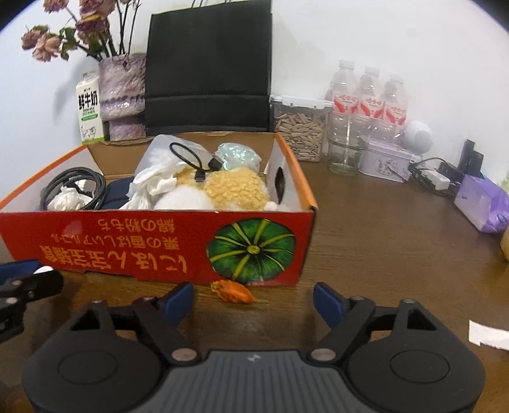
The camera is 0.14 m above the table.
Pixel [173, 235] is 0.05 m above the table.
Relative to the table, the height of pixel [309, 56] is 0.22 m.
